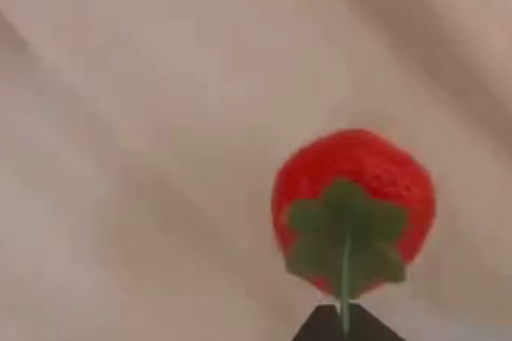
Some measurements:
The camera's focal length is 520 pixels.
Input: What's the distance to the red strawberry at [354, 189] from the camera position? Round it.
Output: About 12 centimeters
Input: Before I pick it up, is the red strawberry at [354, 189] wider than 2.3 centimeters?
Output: Yes
